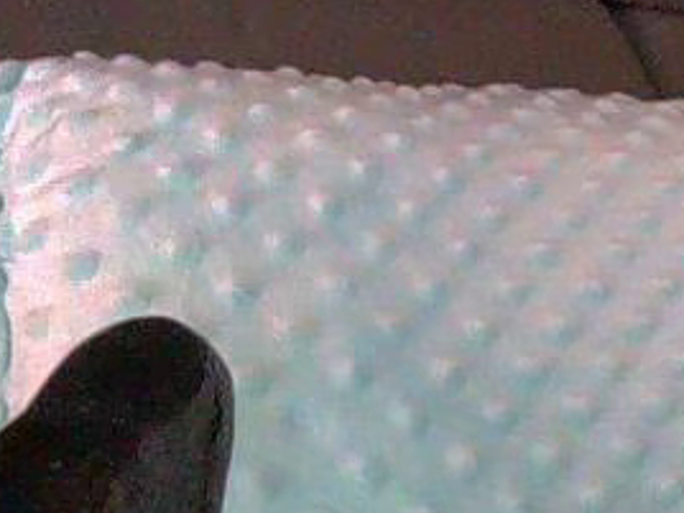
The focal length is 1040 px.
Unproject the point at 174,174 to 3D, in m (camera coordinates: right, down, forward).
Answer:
(-0.047, -0.023, 0.306)

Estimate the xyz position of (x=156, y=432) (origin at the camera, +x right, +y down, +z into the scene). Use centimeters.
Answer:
(-1.4, 1.4, 8.4)

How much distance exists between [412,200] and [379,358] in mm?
57

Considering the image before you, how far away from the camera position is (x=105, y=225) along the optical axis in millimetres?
297

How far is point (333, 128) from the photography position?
1.075ft

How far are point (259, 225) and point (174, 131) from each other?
4.3 cm

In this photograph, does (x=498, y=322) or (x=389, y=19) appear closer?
(x=498, y=322)

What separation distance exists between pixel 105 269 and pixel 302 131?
0.074m

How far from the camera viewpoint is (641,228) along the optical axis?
13.23 inches

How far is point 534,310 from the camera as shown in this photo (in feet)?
1.007

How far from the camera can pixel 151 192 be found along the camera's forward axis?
302mm

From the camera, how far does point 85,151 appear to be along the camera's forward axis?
0.316 m

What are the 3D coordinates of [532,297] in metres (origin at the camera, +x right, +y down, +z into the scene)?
(0.058, 0.013, 0.309)

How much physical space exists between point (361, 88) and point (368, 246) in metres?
0.078

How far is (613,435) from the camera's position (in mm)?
297

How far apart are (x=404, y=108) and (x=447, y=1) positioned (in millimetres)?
220

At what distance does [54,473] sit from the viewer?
0.247ft

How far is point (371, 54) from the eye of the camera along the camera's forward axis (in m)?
0.502

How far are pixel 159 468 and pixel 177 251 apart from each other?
210 millimetres

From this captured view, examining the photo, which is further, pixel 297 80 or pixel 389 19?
pixel 389 19
